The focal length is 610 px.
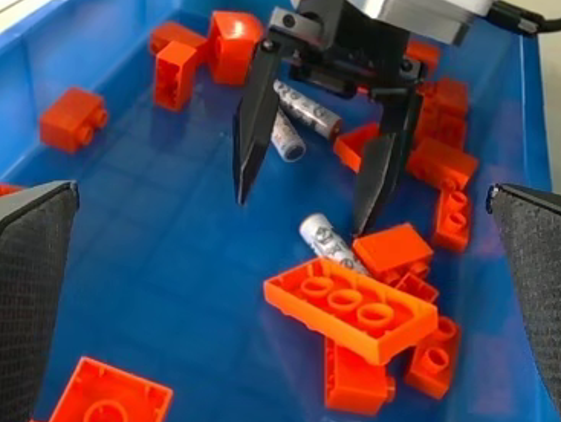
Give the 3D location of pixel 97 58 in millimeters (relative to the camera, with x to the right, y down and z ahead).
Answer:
(-97, -80, 306)

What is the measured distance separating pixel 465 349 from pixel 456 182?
0.284ft

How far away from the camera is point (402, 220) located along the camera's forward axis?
0.936 feet

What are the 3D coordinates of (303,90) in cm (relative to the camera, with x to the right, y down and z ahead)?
(1.3, -7.0, 35.0)

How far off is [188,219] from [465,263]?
0.388 feet

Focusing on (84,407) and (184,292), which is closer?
(84,407)

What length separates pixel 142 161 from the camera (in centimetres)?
28.1

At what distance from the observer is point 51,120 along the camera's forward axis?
0.881 ft

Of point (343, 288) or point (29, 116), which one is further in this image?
point (29, 116)

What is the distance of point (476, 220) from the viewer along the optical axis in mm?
269

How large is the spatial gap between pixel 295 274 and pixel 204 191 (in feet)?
0.227

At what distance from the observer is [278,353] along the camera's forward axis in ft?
0.743

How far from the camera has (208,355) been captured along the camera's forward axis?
220 mm

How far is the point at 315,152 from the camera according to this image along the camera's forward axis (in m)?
0.310

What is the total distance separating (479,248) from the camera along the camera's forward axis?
0.253 meters

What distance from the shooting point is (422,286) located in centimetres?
24.1

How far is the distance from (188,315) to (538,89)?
0.605 feet

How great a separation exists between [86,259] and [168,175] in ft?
0.199

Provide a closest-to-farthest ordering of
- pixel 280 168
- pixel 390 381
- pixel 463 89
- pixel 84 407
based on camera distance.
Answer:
1. pixel 84 407
2. pixel 390 381
3. pixel 280 168
4. pixel 463 89

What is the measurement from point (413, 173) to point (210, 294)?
12.3 cm

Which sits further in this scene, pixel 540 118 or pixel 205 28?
pixel 205 28

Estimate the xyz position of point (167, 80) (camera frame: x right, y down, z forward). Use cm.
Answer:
(-5.9, -6.8, 30.6)

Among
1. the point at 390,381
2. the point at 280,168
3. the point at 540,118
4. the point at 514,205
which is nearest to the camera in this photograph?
the point at 514,205
